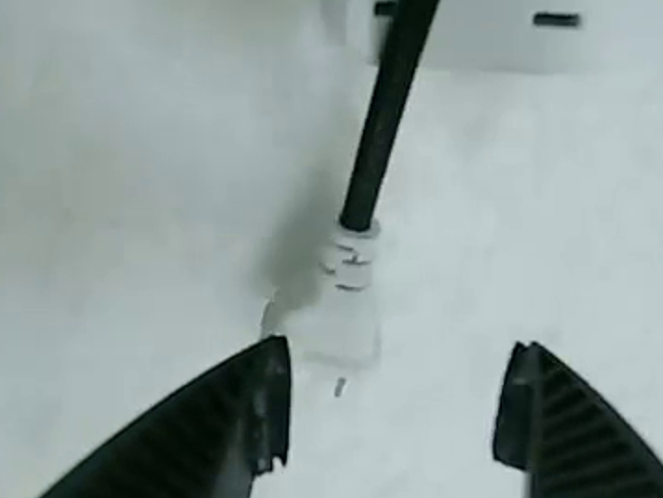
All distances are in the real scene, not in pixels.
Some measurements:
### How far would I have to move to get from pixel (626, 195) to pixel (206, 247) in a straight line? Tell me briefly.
My estimate is 8.3 cm.

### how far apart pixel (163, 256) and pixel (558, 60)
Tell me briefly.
The distance is about 9.0 cm.

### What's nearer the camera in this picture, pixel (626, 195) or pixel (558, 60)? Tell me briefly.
Going with pixel (558, 60).

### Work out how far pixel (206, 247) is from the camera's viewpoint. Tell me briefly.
Somewhere near 17.2 cm.

